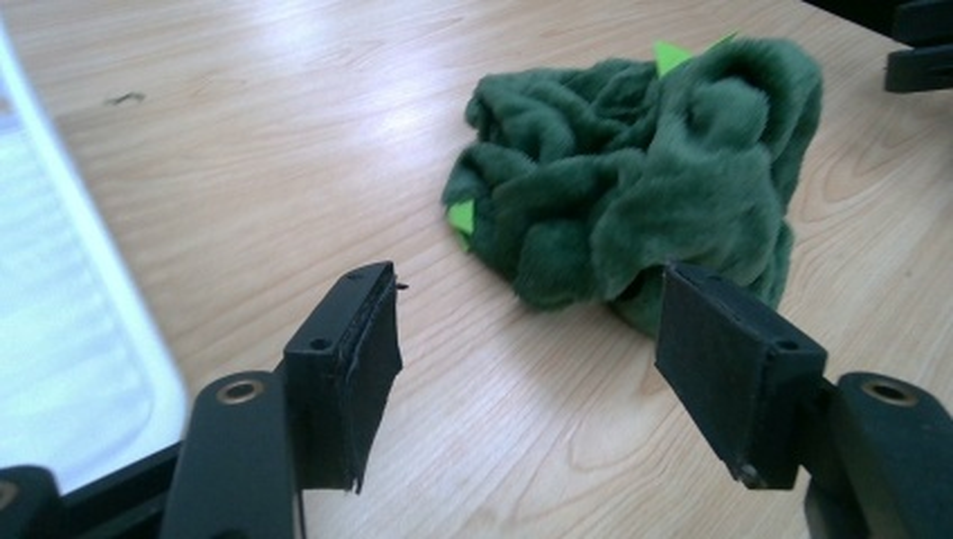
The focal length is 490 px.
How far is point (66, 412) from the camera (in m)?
0.162
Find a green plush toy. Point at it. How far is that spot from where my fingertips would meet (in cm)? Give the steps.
Where the fingertips would meet: pixel (521, 297), depth ≈ 11.2 cm
Green plush toy: pixel (625, 169), depth ≈ 17.4 cm
Ahead = object depth − fingertip depth = 17.4 − 11.2 = 6.2 cm
Right of the fingertips ≈ 4.4 cm
Down from the fingertips ≈ -4.2 cm
Distance = √(ahead² + right² + down²) = √(6.2² + 4.4² + (-4.2)²) = 8.7 cm
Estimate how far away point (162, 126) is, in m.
0.260
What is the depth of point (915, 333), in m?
0.217
